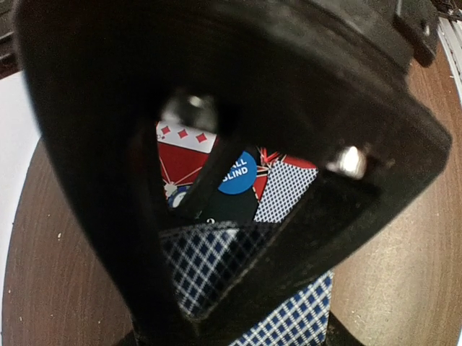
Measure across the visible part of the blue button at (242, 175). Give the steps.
True span ≈ 4.3 cm
Endpoints: (229, 194), (253, 160)
Span in pixels = √((253 − 229)² + (194 − 160)²) = 42 px
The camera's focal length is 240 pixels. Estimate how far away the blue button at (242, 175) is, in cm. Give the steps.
Depth = focal length × true span ÷ span in pixels = 240 × 4.3 ÷ 42 = 24.6 cm
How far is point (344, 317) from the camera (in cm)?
18.7
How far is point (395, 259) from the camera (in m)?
0.192
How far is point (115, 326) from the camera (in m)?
0.231
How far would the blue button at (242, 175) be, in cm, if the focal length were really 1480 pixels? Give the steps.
Depth = focal length × true span ÷ span in pixels = 1480 × 4.3 ÷ 42 = 151.5 cm
